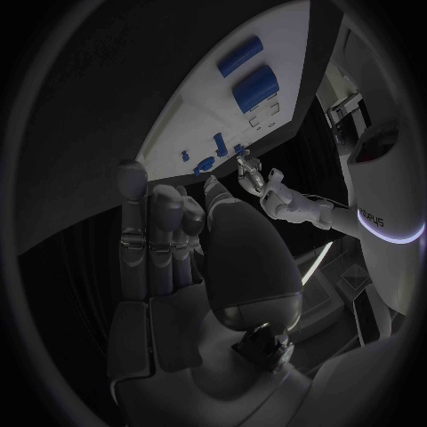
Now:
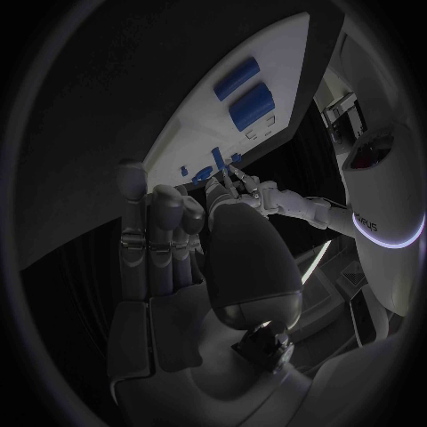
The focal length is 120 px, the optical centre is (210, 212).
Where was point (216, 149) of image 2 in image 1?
[219, 136]
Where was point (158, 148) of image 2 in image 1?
[160, 125]
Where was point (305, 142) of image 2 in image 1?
[309, 142]
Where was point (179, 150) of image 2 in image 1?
[180, 131]
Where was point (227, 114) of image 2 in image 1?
[230, 96]
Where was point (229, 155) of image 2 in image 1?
[232, 145]
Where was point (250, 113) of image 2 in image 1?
[253, 93]
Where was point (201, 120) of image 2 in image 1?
[204, 99]
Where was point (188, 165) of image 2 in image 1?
[189, 150]
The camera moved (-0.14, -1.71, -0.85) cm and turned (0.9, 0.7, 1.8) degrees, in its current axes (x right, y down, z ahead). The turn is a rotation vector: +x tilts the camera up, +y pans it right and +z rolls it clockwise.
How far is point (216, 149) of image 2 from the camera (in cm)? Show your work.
Same point in image 1: (219, 136)
Lens distortion: too large to triangulate
Depth ≈ 22.2 cm
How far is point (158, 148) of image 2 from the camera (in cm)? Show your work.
Same point in image 1: (160, 125)
Lens distortion: too large to triangulate
Depth ≈ 13.5 cm
